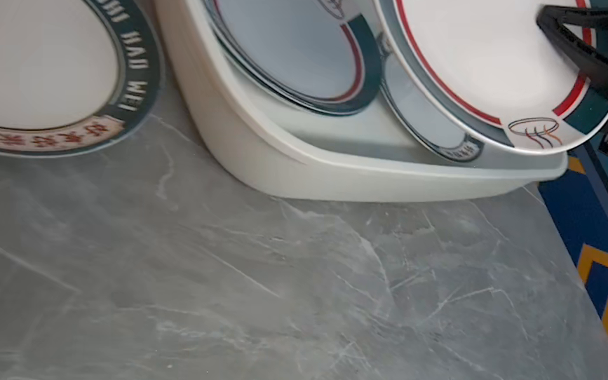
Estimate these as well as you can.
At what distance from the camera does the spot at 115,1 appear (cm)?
approx. 39.9 centimeters
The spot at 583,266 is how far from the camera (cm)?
approx. 66.6 centimeters
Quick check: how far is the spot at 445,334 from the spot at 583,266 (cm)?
approx. 38.7 centimeters
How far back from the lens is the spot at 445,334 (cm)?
approx. 42.5 centimeters
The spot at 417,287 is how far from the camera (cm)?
approx. 43.5 centimeters
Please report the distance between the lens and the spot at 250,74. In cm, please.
approx. 41.9 centimeters
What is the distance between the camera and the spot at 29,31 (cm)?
approx. 36.1 centimeters
